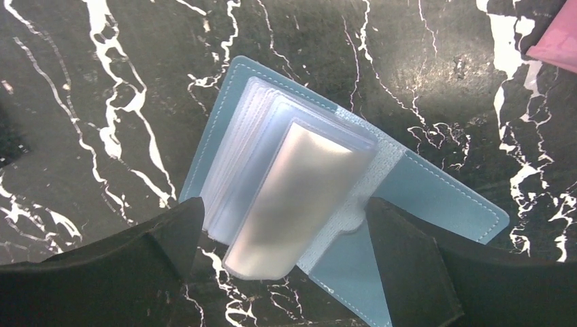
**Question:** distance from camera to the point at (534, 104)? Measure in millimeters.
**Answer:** 145 millimeters

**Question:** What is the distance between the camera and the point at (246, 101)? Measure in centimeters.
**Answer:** 14.9 centimeters

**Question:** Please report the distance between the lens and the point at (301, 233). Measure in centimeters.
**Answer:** 16.1 centimeters

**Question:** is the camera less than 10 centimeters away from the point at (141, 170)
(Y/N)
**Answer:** N

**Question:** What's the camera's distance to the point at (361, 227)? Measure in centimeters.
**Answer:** 18.4 centimeters

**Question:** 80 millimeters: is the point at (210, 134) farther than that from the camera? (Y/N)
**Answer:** Y

